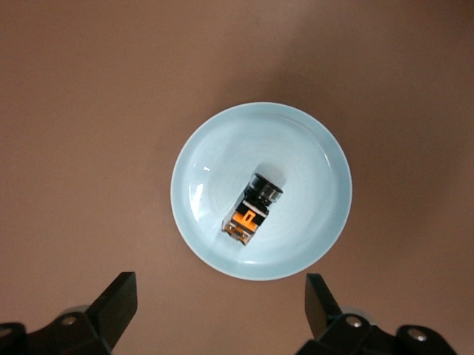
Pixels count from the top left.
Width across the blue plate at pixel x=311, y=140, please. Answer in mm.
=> Roughly 186 mm.
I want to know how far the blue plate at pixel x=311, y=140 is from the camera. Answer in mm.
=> Roughly 294 mm.
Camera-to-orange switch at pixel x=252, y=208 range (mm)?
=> Roughly 274 mm.
